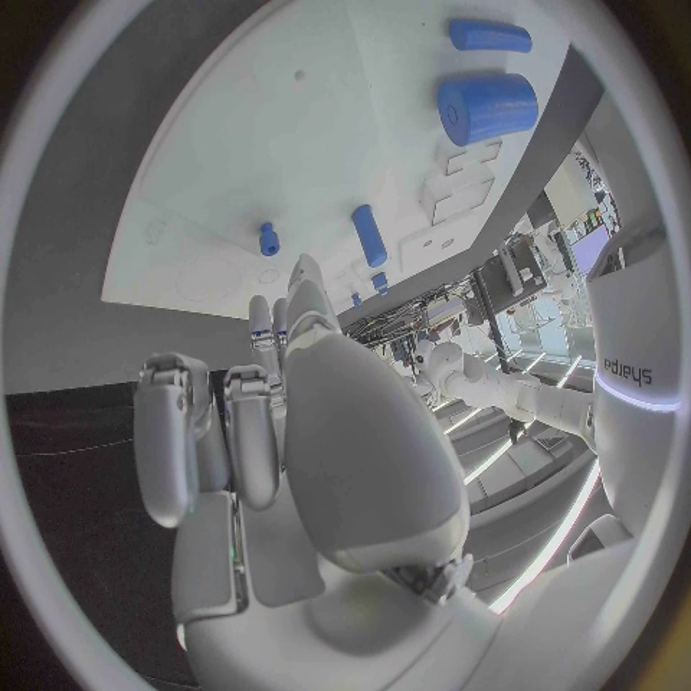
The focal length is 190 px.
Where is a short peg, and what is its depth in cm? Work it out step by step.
Pixel: (370, 232)
Endpoints: (358, 206), (380, 265)
Apparent size = sqrt((380 - 358)**2 + (265 - 206)**2) = 63 px
Physical size ~ 4.4 cm
Distance = focal length * physical size / apparent size = 190 * 4.4 / 63 = 13.3 cm
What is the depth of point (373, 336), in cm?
77.3
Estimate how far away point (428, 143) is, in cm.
10.1
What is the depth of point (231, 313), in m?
0.239
